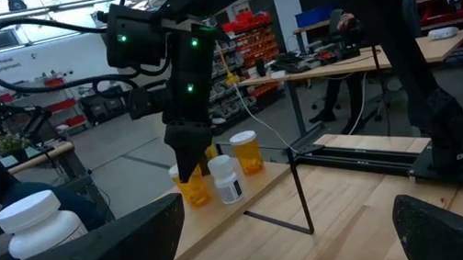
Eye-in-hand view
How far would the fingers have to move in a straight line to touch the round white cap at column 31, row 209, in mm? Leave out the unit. 317
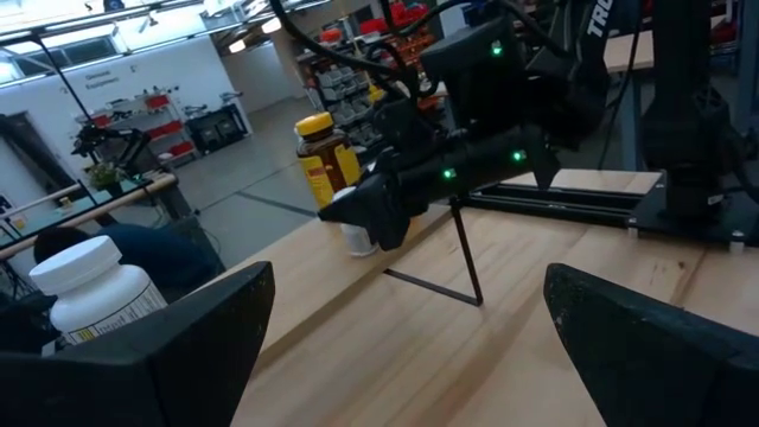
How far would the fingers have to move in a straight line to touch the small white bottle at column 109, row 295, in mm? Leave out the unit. 261
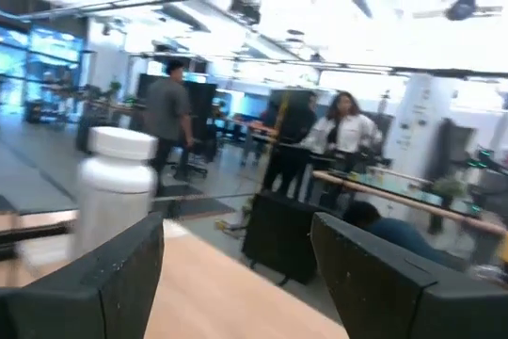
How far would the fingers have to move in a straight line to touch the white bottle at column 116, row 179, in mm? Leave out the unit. 169
